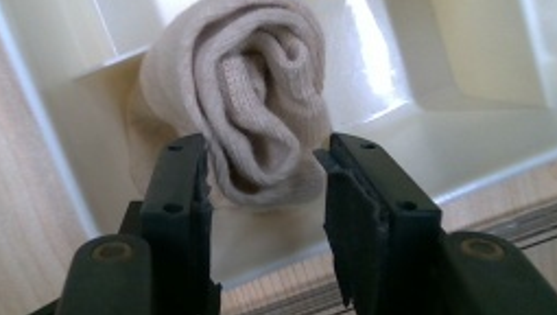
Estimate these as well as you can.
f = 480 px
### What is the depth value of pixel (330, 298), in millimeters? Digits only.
202

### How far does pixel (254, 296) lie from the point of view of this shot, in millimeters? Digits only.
197

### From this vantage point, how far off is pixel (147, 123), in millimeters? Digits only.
174

